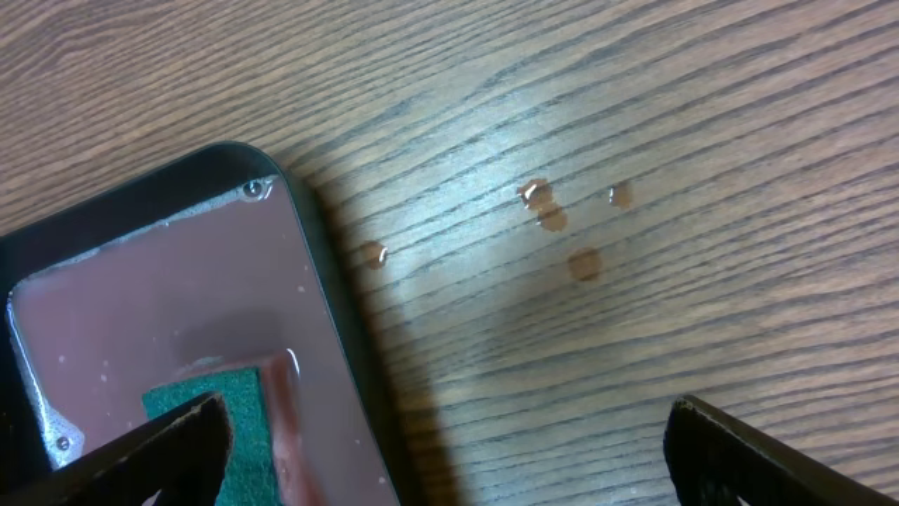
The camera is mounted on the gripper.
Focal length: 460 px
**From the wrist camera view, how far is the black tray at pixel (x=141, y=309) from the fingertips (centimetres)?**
18.6 cm from the fingertips.

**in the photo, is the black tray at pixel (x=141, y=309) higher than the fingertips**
Yes.

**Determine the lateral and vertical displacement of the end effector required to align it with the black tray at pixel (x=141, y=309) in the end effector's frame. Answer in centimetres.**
Move 14.4 cm left and 4.3 cm down.

